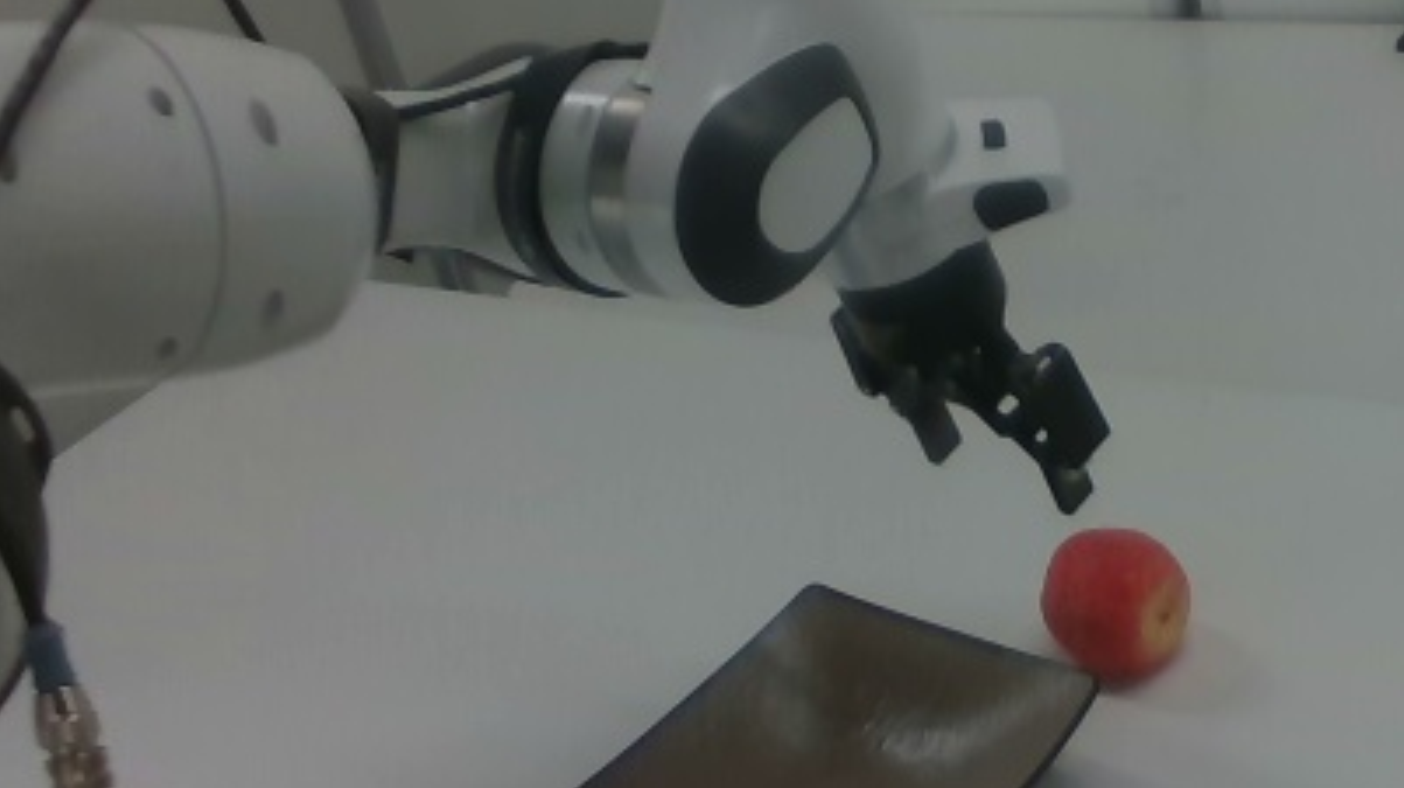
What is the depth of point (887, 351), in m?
0.985
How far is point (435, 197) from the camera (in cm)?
84.6
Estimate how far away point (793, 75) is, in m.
0.835
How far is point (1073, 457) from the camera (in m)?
0.999
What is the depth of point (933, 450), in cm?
110.4
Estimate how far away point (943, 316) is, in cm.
96.7
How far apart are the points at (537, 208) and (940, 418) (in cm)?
30.3
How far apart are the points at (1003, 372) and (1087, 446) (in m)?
0.054
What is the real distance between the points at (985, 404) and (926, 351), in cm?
4.8
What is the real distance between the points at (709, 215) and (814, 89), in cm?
6.8
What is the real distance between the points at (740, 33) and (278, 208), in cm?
24.2
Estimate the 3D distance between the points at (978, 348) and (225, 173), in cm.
42.4
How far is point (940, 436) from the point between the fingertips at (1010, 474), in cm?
4.5
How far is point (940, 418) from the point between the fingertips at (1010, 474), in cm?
4.9
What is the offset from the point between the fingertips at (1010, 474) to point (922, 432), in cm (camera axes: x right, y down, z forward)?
-4.5, -2.2, 0.8
